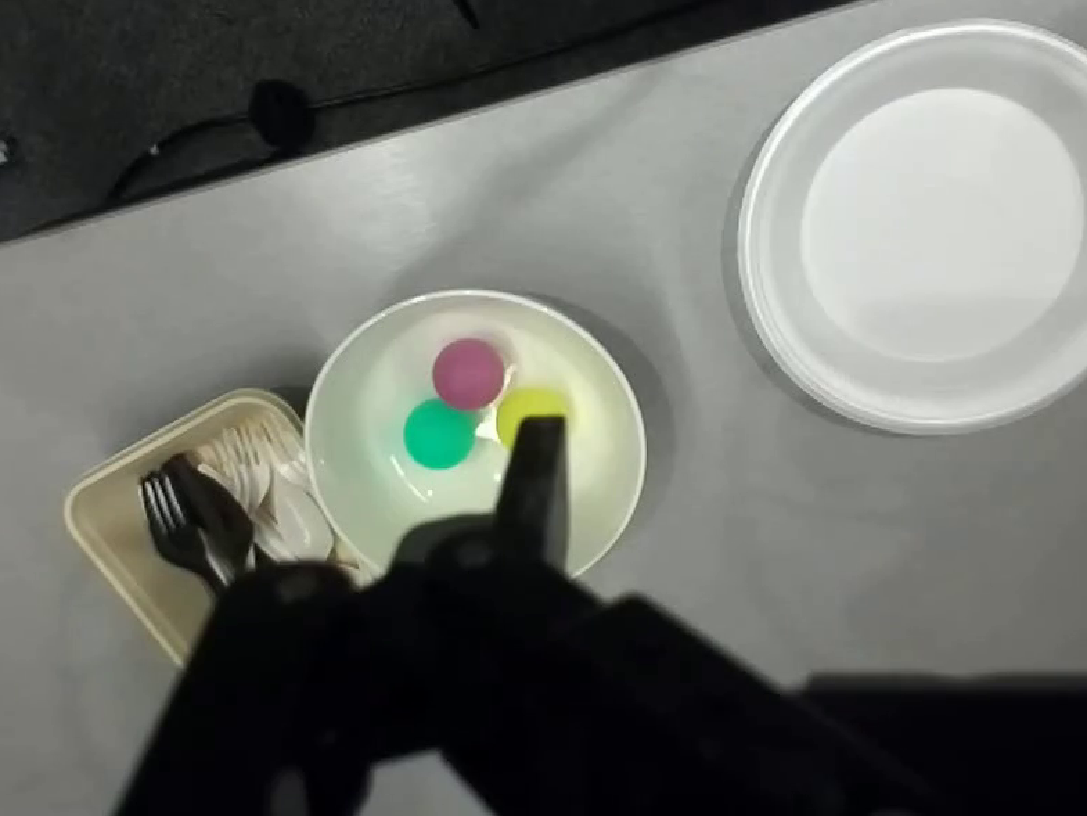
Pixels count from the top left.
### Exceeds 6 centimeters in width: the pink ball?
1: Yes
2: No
2

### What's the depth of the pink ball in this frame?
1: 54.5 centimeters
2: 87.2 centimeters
1

